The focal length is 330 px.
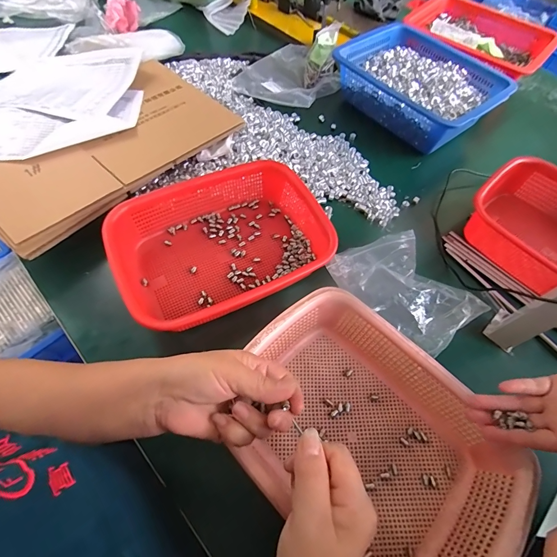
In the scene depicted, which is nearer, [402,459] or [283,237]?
[402,459]

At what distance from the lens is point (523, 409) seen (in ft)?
1.06

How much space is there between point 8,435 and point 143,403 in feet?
0.30

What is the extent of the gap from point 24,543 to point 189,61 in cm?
88.8

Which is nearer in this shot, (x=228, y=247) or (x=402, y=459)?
(x=402, y=459)

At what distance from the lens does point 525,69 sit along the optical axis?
703 mm

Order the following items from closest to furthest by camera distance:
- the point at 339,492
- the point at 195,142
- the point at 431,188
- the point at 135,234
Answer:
the point at 339,492
the point at 135,234
the point at 195,142
the point at 431,188

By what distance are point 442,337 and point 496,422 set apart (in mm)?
134

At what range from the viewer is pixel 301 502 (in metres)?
0.22

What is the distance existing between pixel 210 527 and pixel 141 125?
0.61 metres

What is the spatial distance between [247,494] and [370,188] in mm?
513

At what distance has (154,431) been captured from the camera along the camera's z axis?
28.1cm

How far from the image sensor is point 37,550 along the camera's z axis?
0.550 feet

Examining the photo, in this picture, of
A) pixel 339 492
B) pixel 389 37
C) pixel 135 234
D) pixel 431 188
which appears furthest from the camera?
pixel 389 37

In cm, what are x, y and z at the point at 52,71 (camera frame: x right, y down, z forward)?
(-45.7, -41.9, 66.4)

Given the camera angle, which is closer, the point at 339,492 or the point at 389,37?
the point at 339,492

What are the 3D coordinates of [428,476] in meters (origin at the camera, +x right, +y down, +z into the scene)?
(0.171, 0.224, 0.372)

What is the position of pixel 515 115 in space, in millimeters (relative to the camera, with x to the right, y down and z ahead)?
(570, -393, 789)

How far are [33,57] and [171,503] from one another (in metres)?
0.93

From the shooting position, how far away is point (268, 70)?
0.74 metres

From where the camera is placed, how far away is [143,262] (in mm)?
491

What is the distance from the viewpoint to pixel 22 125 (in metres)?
0.54

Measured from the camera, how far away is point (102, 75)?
64.2 cm
